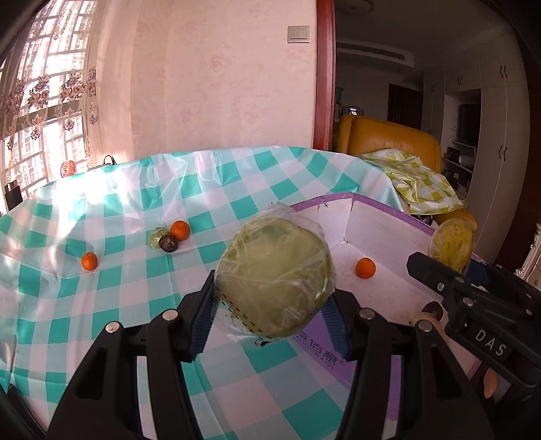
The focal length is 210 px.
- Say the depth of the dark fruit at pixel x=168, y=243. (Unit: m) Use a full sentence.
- In camera coordinates, the dark fruit at pixel x=168, y=243 has a depth of 0.380m.
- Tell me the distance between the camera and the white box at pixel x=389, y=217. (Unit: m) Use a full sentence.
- The white box at pixel x=389, y=217 is at a depth of 0.339m.
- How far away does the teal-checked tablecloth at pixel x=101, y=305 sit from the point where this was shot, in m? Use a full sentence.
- The camera is separated from the teal-checked tablecloth at pixel x=101, y=305 by 0.248m.
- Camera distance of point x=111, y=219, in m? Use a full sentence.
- From the lens, point x=111, y=219 is about 0.412m away.
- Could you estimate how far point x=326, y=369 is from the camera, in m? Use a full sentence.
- The depth of point x=326, y=369 is 0.199m.
